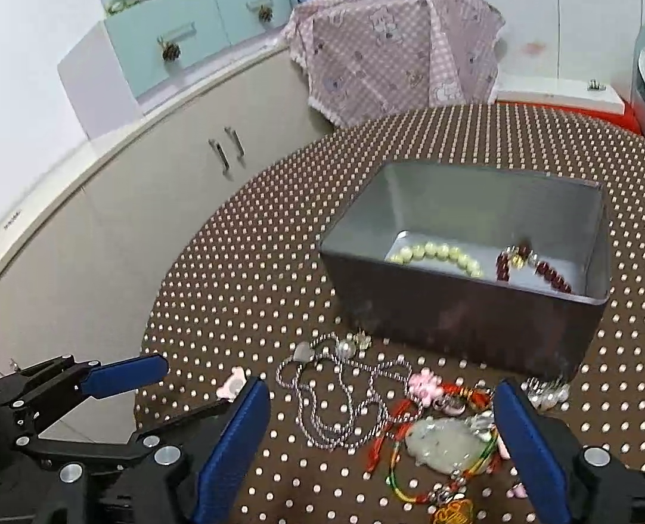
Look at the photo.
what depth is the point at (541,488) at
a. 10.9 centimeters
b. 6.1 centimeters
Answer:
b
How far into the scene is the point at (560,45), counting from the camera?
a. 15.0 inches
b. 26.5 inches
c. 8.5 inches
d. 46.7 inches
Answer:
d
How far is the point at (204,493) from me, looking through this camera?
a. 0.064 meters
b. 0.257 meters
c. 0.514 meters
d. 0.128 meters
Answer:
a
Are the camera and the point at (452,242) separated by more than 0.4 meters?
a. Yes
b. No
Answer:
b
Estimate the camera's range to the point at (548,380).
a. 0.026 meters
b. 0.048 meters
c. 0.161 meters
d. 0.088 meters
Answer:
c
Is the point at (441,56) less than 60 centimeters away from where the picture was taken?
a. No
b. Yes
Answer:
a
